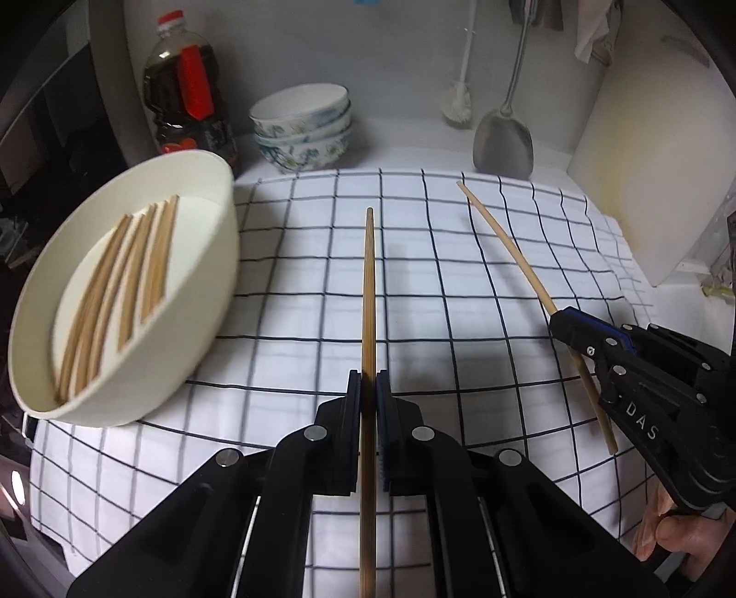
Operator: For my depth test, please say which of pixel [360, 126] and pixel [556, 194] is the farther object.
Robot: Pixel [360, 126].
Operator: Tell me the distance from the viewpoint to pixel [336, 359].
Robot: Approximately 190 mm.
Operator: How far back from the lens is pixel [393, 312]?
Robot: Approximately 212 mm.
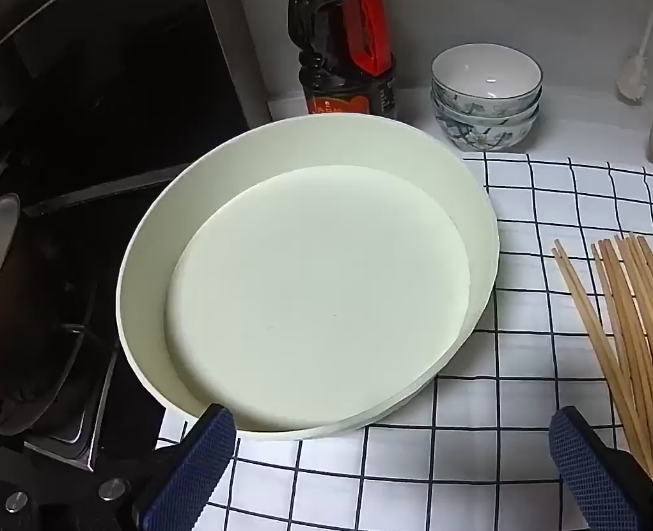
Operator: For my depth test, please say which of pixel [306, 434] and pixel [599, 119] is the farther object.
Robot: Pixel [599, 119].
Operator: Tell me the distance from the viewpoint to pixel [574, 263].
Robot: Approximately 301 mm.
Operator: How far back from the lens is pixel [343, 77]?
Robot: Approximately 348 mm.
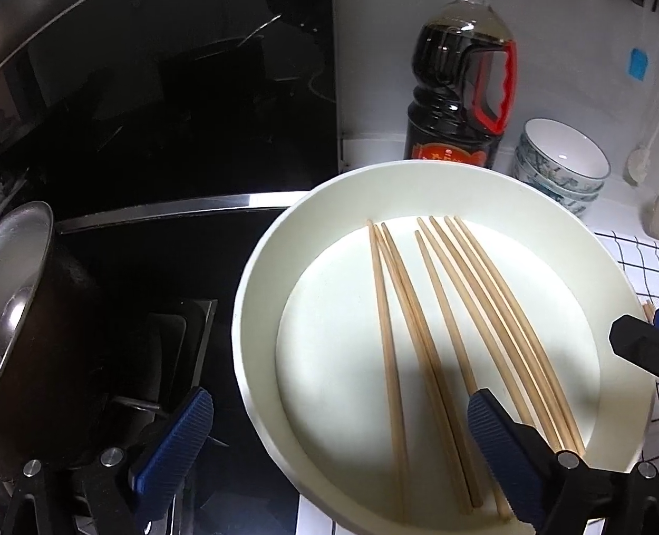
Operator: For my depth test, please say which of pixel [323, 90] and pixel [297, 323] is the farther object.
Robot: Pixel [323, 90].
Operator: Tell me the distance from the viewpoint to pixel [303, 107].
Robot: Approximately 281 mm.
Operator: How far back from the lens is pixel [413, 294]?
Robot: Approximately 238 mm.
